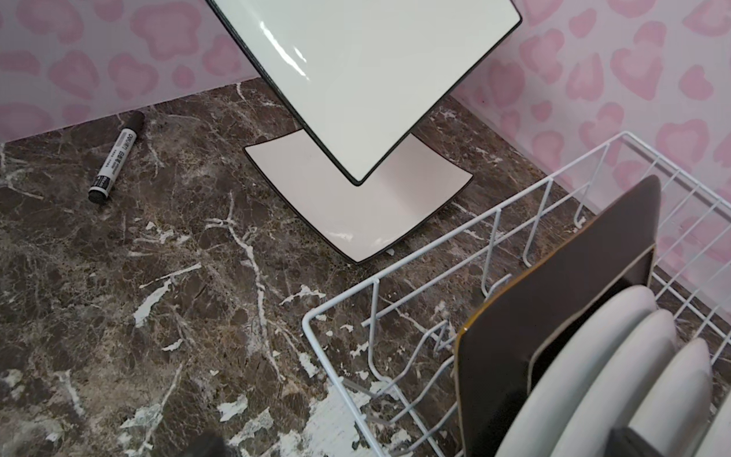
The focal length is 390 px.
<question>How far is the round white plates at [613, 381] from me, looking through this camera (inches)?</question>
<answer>7.4 in</answer>
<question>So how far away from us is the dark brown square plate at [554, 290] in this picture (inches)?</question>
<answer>7.6 in</answer>
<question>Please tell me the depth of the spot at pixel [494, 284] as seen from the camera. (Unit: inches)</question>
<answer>16.7 in</answer>
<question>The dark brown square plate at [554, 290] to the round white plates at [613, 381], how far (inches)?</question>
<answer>2.1 in</answer>
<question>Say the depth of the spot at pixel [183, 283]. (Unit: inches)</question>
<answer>16.3 in</answer>
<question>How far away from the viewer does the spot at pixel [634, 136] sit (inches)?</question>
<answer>17.3 in</answer>
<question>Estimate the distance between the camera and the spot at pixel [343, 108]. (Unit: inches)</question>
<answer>11.4 in</answer>
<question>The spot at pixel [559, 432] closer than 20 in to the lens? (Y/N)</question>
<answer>Y</answer>
